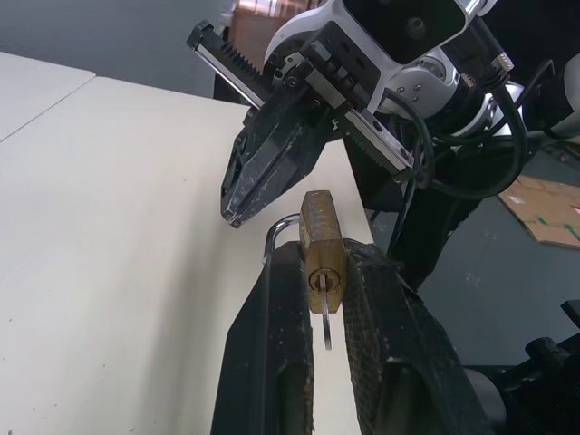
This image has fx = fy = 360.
(1) What's the camera depth reading for the spot at (352, 101)?
Solution: about 15.4 cm
(2) What's the range from the camera to the spot at (382, 79)?
Solution: about 15.4 cm
(3) How distant is the spot at (275, 104) from the spot at (403, 50)?
Solution: about 5.6 cm
(4) What depth does the camera see the spot at (340, 261) at?
Solution: about 8.7 cm
(5) What is the depth value of the spot at (275, 104)?
Solution: about 14.0 cm
(6) What's the depth to the spot at (325, 57)?
Solution: about 14.6 cm
(7) What's the length of the vector from the spot at (347, 53) to the spot at (340, 261)?
Solution: about 10.0 cm
(8) How far is the spot at (403, 50) from me, looking through this camera?
Solution: about 14.2 cm
